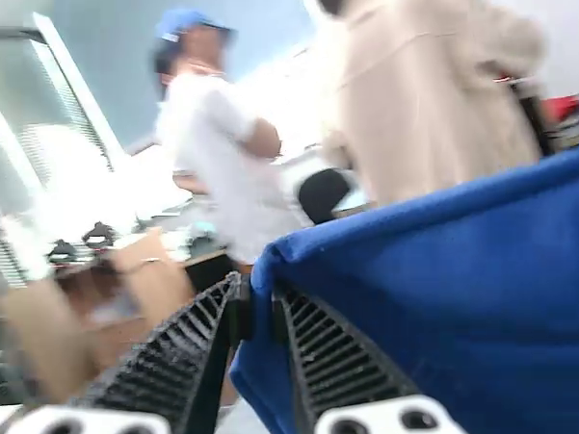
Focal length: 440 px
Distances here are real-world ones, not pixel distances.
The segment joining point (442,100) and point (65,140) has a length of 3.0 m.
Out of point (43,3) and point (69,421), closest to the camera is point (69,421).
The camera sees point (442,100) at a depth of 1.0 m.
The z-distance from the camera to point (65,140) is 3.2 m.
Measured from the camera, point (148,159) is 3.2 m away.
